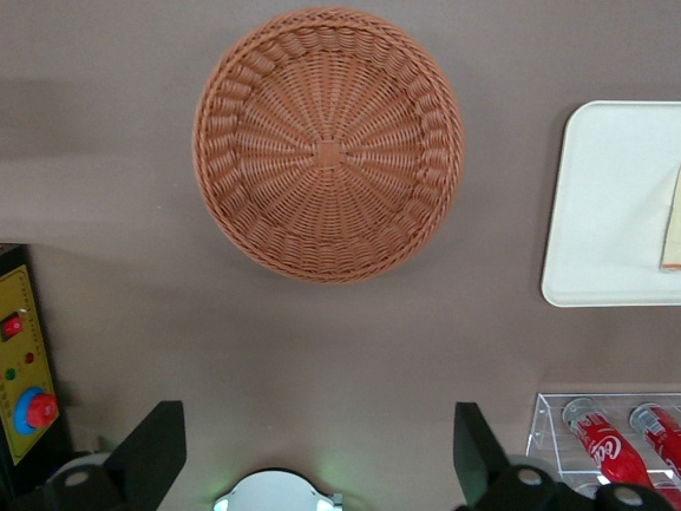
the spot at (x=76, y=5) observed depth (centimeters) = 50.2
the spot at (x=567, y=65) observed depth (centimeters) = 51.7
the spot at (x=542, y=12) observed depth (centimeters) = 49.9
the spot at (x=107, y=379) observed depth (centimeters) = 66.0
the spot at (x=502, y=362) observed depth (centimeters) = 65.0
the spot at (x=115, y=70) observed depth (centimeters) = 52.3
